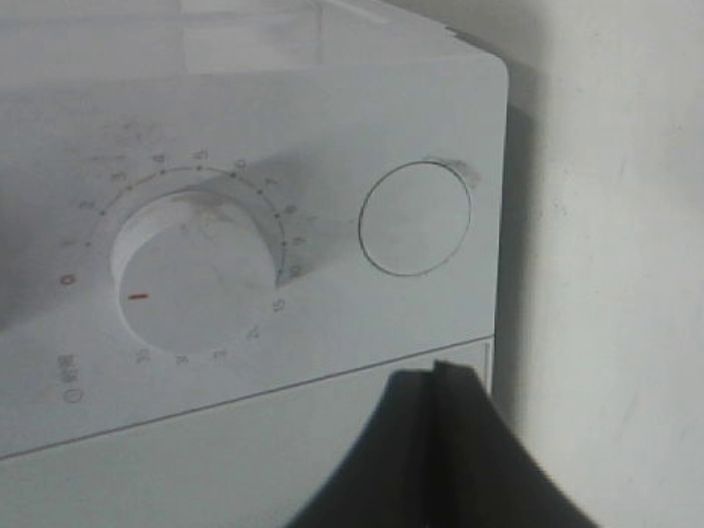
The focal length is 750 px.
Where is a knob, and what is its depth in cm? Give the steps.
Location: (193, 267)
Edges: (167, 195), (217, 345)
Span in the image = √((217 - 167)² + (345 - 195)²) = 158 px
Actual span ≈ 3.9 cm
Depth = focal length × actual span / span in the image = 750 × 3.9 / 158 = 18.5 cm
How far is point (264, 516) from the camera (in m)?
0.235
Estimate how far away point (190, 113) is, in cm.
18.0
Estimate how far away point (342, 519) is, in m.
0.075
